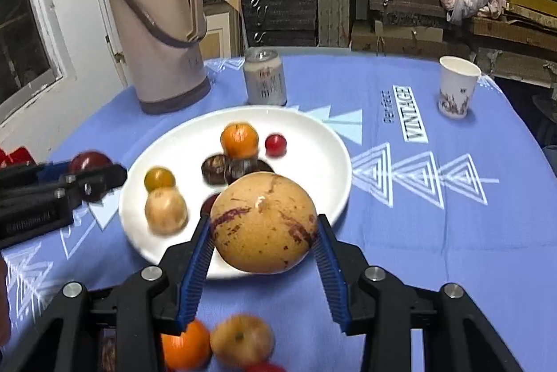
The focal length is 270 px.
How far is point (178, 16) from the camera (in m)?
0.426
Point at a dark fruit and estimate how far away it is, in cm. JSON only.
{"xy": [216, 165], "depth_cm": 30.4}
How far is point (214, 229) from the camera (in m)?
0.105
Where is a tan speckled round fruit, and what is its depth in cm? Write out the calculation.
Location: (262, 219)
Endpoints: (211, 222), (316, 222)
Apparent size = 316 - 211 = 105 px
Real size: about 4.2 cm
Distance = focal length * real size / apparent size = 270 * 4.2 / 105 = 10.8 cm
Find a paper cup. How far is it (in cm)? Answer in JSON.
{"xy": [460, 74], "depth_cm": 30.7}
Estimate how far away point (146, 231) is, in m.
0.256
